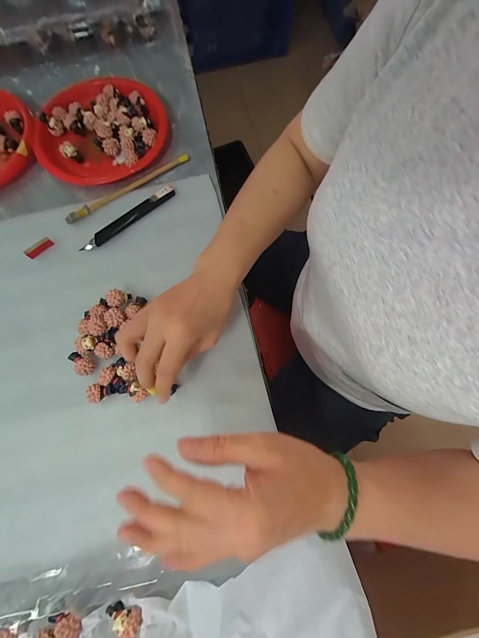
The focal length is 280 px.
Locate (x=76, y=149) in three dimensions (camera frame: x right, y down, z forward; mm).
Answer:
(-225, -234, 391)

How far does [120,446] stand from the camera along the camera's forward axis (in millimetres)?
301

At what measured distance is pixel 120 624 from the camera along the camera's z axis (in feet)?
0.76

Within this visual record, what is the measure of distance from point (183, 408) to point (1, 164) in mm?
427

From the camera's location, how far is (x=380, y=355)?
22.3cm

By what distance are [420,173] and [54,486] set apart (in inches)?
16.42

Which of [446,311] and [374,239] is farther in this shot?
[374,239]

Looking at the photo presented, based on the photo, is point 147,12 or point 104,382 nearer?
point 104,382

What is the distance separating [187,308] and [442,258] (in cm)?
18.9

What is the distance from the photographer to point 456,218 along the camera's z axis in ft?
0.54

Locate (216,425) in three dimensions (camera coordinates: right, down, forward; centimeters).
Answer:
(-2.4, 11.3, 30.0)

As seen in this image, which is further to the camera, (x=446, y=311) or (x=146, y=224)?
(x=146, y=224)

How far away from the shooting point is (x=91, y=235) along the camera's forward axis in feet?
1.18

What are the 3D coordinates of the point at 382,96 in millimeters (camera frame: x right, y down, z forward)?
(102, -160, 203)

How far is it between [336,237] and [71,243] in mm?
320

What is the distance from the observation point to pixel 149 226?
368mm

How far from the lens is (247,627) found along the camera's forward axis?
0.718 feet

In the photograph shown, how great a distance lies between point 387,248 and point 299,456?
0.529 ft

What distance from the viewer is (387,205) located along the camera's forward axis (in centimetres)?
20.1

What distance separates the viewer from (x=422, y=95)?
0.574 feet

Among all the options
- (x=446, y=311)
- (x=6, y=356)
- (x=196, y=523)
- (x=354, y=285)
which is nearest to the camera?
(x=196, y=523)

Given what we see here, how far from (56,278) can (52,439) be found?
0.19m

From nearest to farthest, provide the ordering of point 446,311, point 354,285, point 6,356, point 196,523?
1. point 196,523
2. point 446,311
3. point 354,285
4. point 6,356
